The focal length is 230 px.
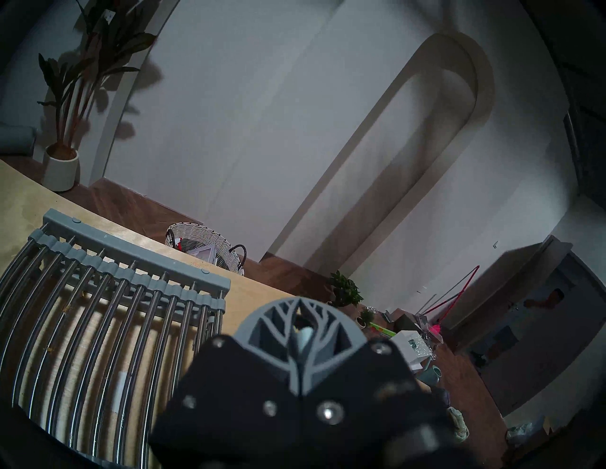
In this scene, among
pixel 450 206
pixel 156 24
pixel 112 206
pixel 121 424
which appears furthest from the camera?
pixel 450 206

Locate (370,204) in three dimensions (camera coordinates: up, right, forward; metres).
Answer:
(0.245, 0.587, 1.904)

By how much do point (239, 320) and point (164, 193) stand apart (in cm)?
156.4

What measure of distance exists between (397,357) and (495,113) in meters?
2.169

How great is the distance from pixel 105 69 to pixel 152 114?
410 millimetres

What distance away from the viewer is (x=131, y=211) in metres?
1.370

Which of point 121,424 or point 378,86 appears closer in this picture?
point 121,424

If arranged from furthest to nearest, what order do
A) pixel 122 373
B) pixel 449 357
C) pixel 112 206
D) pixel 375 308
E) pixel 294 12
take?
pixel 449 357, pixel 375 308, pixel 112 206, pixel 294 12, pixel 122 373

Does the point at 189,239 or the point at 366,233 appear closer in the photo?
the point at 189,239

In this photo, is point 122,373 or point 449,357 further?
point 449,357

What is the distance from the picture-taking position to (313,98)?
1.234 metres

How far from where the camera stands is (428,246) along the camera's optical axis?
2.000m

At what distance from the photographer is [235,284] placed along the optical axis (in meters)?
0.407

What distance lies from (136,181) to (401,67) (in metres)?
1.861

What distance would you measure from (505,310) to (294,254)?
9.532 feet

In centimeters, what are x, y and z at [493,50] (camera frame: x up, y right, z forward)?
(127.3, 133.9, 116.8)

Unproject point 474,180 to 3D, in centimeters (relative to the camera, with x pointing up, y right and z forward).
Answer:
(43.9, 140.7, 169.6)

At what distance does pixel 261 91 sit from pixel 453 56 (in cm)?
139.4

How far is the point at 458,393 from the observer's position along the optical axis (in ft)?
6.629

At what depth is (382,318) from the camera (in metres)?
2.308

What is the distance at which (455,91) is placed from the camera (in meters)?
1.495

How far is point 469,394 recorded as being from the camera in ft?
6.897

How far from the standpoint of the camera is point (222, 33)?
3.697 feet
